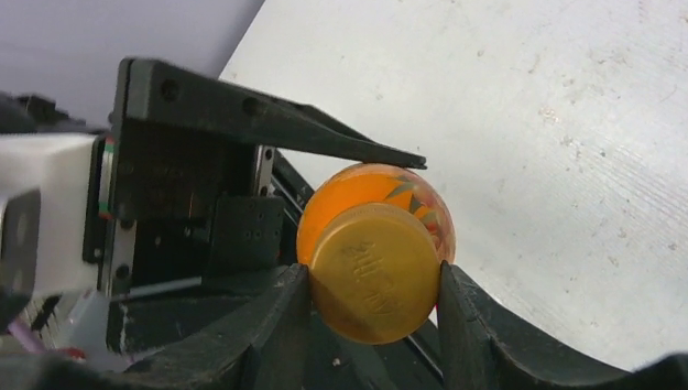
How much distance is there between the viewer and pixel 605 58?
413mm

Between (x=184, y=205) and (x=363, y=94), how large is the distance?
40.1 cm

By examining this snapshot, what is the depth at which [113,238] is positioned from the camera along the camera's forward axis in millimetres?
189

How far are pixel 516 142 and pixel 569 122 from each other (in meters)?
0.05

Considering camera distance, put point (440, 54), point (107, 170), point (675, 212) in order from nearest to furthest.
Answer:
point (107, 170), point (675, 212), point (440, 54)

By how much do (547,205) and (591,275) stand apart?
72mm

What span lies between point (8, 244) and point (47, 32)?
577 mm

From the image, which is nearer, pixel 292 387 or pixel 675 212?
pixel 292 387

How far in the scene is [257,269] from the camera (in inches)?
9.79

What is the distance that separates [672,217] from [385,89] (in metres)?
0.32

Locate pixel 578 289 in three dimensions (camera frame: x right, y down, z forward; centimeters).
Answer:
(20.1, 8.0, 39.1)

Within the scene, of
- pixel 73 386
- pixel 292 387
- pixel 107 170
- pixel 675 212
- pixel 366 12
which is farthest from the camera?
pixel 366 12

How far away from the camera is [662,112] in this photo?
14.82 inches

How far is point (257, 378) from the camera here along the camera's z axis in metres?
0.08

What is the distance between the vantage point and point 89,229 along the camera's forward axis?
7.28 inches

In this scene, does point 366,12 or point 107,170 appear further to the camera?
point 366,12

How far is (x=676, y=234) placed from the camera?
354mm

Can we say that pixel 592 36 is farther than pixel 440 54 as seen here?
No

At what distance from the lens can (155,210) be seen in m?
0.20

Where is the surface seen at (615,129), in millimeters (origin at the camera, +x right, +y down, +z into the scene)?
(236, -57, 396)

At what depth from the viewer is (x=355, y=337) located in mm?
137

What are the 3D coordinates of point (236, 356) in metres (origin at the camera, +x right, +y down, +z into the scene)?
(-0.017, 0.025, 0.076)

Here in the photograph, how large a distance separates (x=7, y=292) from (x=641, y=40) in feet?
1.53
